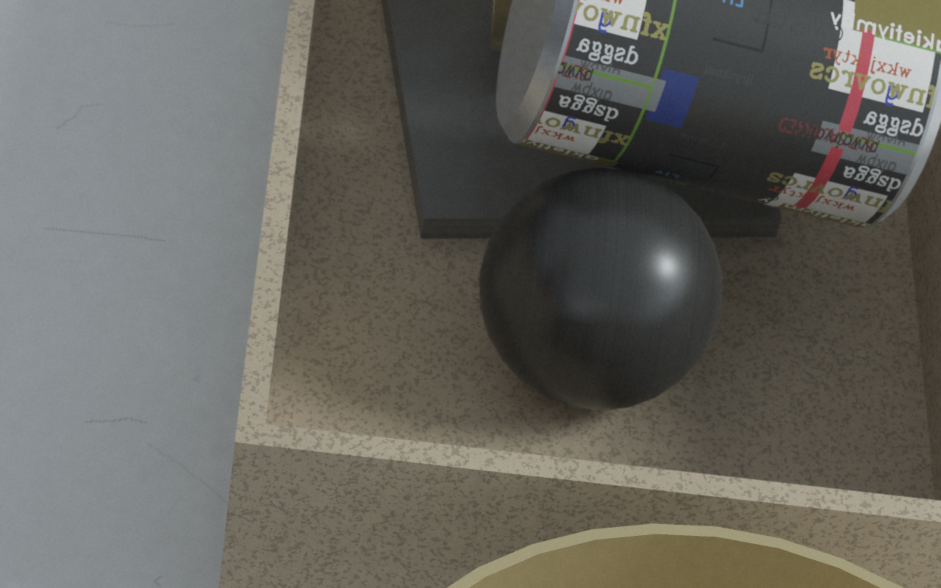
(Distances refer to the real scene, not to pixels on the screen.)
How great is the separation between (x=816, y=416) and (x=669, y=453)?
4.7cm

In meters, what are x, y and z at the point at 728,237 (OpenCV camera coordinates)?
(0.077, -0.017, 0.856)

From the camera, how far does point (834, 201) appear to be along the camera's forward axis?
2.566 ft

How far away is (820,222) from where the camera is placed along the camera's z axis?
34.09 inches

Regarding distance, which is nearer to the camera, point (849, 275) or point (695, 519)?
point (695, 519)

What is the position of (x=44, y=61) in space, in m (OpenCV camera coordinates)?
(-0.130, -0.071, 0.875)

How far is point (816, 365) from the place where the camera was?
2.706 feet

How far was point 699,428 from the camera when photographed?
802mm

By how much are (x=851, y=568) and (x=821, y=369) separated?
0.175 metres

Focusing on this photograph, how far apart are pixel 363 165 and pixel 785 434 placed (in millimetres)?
153

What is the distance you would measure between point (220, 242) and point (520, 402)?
10.2cm

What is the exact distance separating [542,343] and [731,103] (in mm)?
81

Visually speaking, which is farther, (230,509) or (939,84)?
(939,84)

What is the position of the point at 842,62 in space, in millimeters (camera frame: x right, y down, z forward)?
(98, -61, 761)

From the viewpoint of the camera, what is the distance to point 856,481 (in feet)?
2.613

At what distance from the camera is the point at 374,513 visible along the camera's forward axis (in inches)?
27.57

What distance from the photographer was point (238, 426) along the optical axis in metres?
0.686

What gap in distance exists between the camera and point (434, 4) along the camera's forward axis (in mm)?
899

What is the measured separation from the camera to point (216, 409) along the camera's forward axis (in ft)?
2.585

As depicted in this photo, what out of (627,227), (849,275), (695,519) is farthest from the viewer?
(849,275)

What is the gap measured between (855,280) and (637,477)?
0.597 feet

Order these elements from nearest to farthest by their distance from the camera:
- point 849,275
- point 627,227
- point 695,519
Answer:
point 695,519
point 627,227
point 849,275
